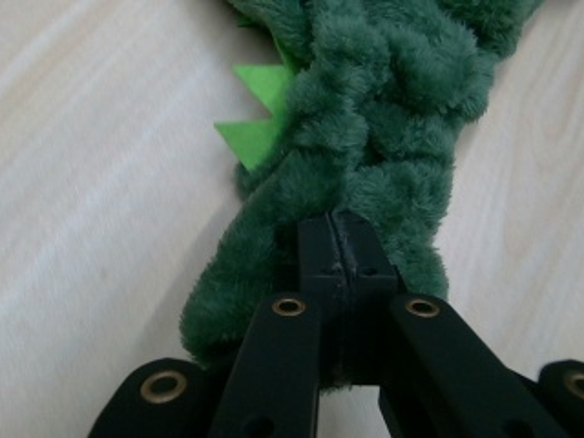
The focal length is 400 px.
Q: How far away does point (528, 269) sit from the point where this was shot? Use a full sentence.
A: The picture puts point (528, 269) at a depth of 12.7cm.
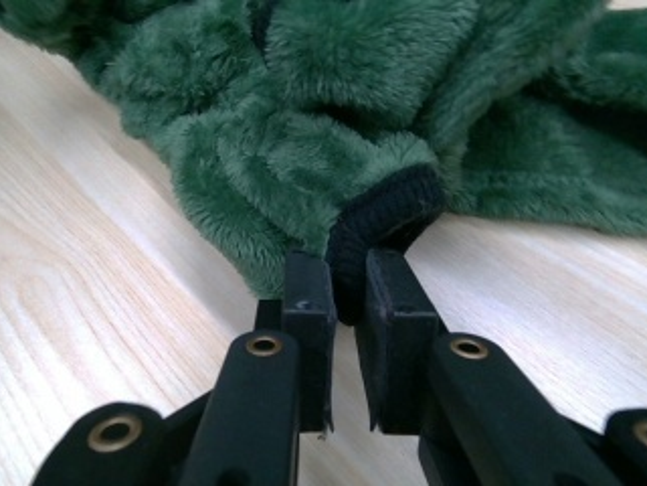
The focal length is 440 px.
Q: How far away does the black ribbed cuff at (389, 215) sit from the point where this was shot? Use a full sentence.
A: The picture puts the black ribbed cuff at (389, 215) at a depth of 9.0cm.
